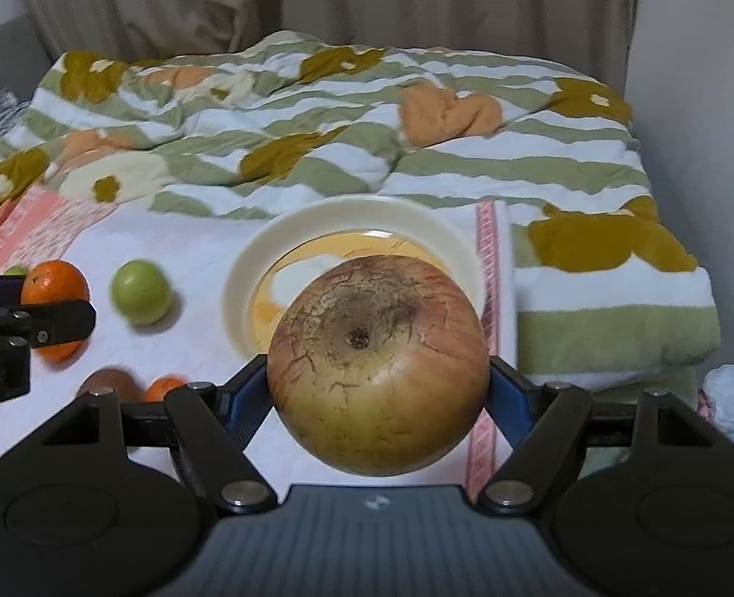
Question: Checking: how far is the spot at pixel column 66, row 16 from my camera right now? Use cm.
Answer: ~119.2 centimeters

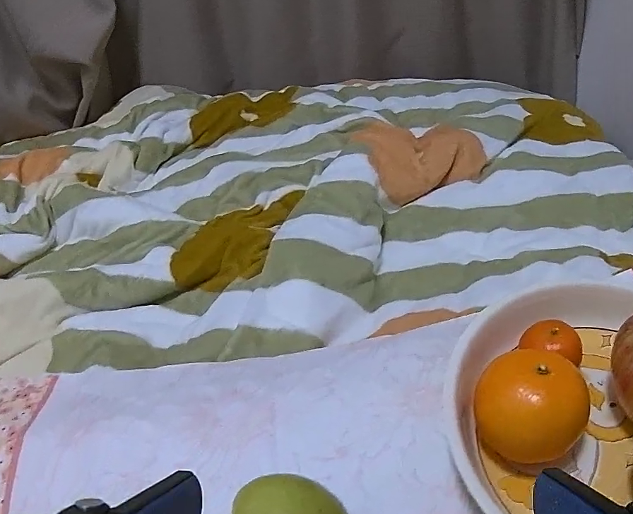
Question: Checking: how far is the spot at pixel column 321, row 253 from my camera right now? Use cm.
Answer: ~63.1 centimeters

